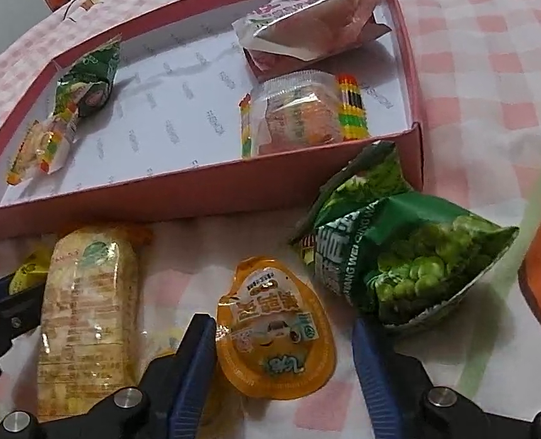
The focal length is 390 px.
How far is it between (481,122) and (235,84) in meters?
0.128

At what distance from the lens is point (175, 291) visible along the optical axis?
0.468 feet

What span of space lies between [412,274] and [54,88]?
1.076 ft

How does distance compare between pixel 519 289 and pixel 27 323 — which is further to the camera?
pixel 27 323

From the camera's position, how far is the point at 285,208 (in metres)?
0.142

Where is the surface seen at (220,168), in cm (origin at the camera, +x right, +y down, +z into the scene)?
(-1.6, -1.6, 12.2)

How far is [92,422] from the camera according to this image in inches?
2.61

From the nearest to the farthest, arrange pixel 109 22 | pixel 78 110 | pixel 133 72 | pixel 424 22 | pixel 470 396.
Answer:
1. pixel 470 396
2. pixel 424 22
3. pixel 78 110
4. pixel 133 72
5. pixel 109 22

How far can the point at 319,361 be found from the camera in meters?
0.109

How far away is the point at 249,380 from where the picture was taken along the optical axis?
0.107 m

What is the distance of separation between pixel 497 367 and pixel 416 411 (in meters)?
0.036

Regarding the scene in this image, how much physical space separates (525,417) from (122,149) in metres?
0.219

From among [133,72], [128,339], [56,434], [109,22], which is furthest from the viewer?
[109,22]

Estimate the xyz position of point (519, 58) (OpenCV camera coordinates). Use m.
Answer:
(0.116, -0.076, 0.142)

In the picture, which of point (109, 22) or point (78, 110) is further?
point (109, 22)

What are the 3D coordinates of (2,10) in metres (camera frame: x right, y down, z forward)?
(-1.352, -1.046, 1.381)

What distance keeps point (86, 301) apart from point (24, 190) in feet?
0.484

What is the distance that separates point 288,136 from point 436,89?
7.1cm

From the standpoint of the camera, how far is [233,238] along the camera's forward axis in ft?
0.480

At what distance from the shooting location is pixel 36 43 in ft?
1.882

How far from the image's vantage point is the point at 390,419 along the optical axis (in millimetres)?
73

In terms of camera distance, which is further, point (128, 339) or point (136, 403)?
point (128, 339)

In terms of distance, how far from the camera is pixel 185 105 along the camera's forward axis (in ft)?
0.678
